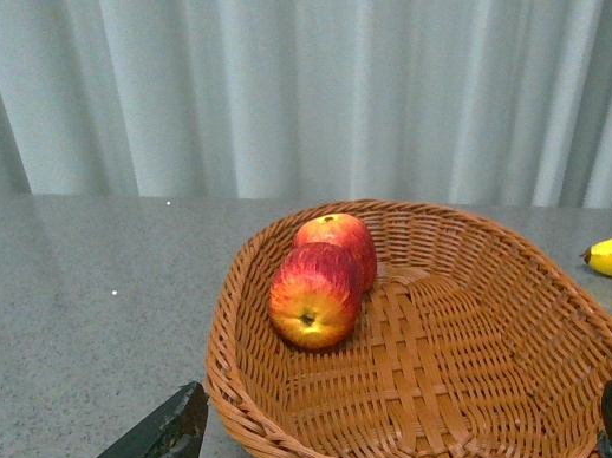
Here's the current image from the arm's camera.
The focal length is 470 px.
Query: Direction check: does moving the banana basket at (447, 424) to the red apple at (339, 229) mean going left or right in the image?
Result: left
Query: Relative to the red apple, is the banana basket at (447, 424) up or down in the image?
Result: down
